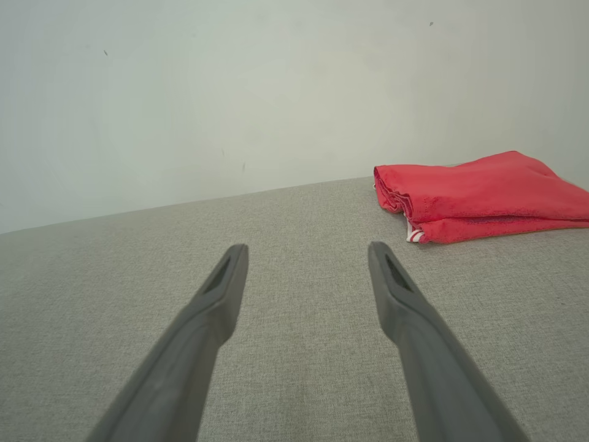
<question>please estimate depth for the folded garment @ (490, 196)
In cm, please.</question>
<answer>27.4</answer>
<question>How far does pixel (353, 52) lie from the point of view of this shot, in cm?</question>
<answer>54.1</answer>
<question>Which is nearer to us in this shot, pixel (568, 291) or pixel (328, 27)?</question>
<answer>pixel (568, 291)</answer>
